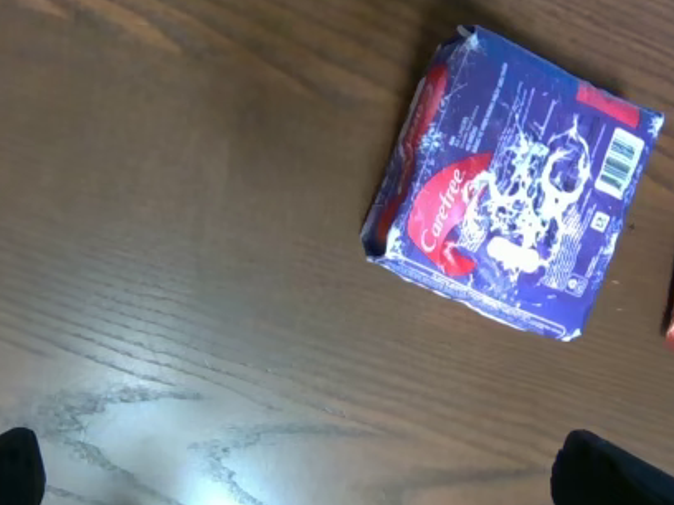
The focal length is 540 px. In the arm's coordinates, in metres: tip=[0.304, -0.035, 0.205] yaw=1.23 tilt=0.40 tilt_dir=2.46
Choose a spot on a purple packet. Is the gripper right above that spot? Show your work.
Purple packet: at (496, 217)
Going straight down, the gripper lands at: (242, 299)
Error right in the image ≈ 0.120 m
Error up in the image ≈ 0.048 m
Image right, in the arm's axes = (cos(yaw), sin(yaw)) = (cos(1.23), sin(1.23)) = (0.334, 0.942)
Image up, in the arm's axes = (-sin(yaw), cos(yaw)) = (-0.942, 0.334)
Move = error right × image right + error up × image up = 0.120 × (0.334, 0.942) + 0.048 × (-0.942, 0.334) = (-0.005, 0.129) m
Goal = tip + move = (0.304, -0.035) + (-0.005, 0.129) = (0.299, 0.094) m
Length of the move = √((-0.005)² + 0.129²) = 0.129 m
Lined up (within 0.02 m)? 0.129 ≥ 0.02, so no
